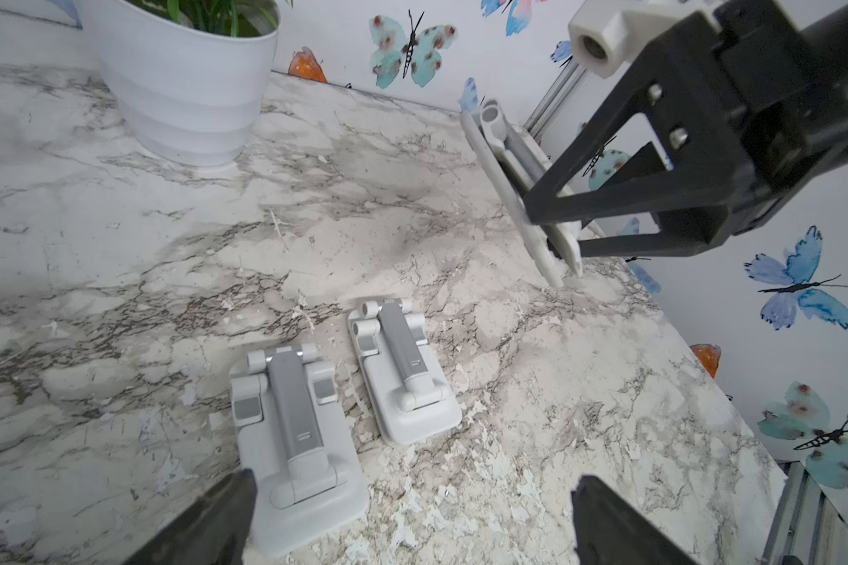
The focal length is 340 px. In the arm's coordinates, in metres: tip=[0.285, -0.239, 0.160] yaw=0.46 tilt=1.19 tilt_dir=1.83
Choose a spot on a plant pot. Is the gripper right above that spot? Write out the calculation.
Plant pot: pixel (184, 78)
Going straight down, the gripper lands at: (309, 533)
Offset right in the image ≈ -0.140 m
Offset up in the image ≈ 0.231 m
Image right, in the arm's axes = (cos(yaw), sin(yaw)) = (cos(0.46), sin(0.46)) = (0.896, 0.444)
Image up, in the arm's axes = (-sin(yaw), cos(yaw)) = (-0.444, 0.896)
Move = offset right · image right + offset up · image up = -0.140 · (0.896, 0.444) + 0.231 · (-0.444, 0.896) = (-0.228, 0.145) m
Target = tip + move = (0.285, -0.239) + (-0.228, 0.145) = (0.057, -0.094) m
Distance to move = √((-0.228)² + 0.145²) = 0.270 m
Lined up (within 0.02 m)? 0.270 ≥ 0.02, so no
